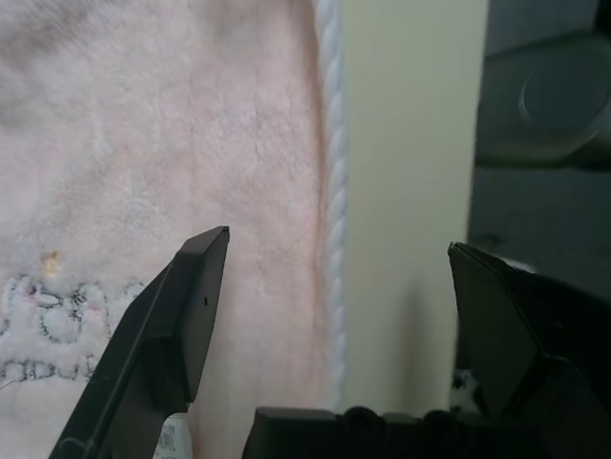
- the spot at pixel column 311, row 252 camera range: 7 inches
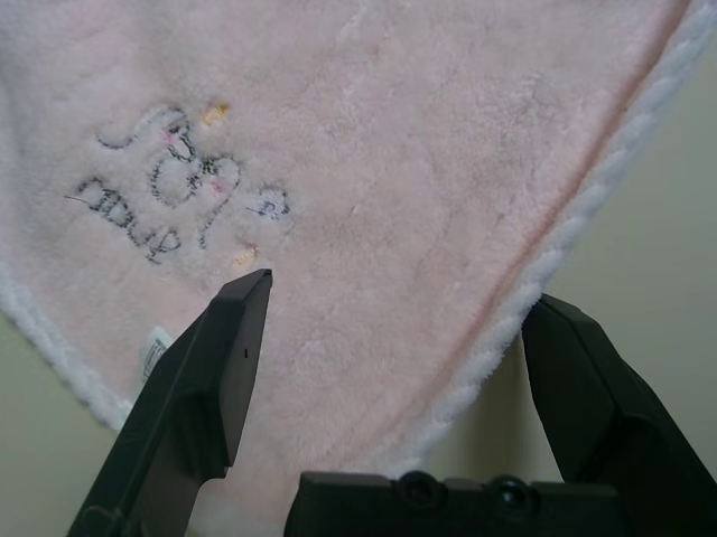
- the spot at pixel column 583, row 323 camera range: 4 inches
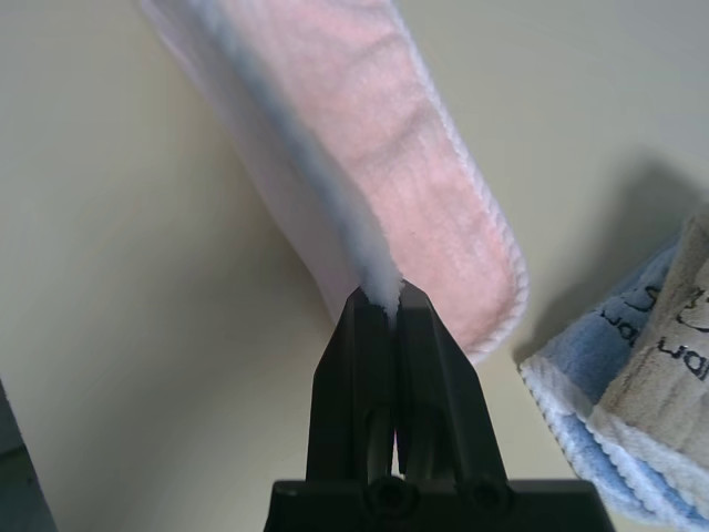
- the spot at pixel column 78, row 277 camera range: 9 inches
